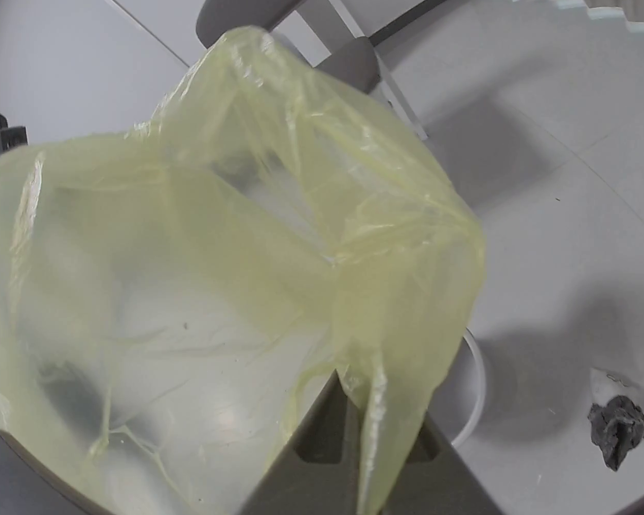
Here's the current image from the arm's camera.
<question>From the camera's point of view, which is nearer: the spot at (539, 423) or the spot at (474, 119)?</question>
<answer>spot at (539, 423)</answer>
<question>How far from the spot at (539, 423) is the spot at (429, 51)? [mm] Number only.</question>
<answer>1605</answer>
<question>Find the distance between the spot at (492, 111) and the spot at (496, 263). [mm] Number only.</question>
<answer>541</answer>
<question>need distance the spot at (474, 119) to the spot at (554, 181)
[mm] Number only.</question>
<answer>378</answer>
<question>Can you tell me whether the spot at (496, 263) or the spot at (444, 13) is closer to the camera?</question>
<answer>spot at (496, 263)</answer>
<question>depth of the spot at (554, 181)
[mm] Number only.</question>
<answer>471</answer>
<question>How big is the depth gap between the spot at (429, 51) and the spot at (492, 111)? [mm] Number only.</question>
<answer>413</answer>
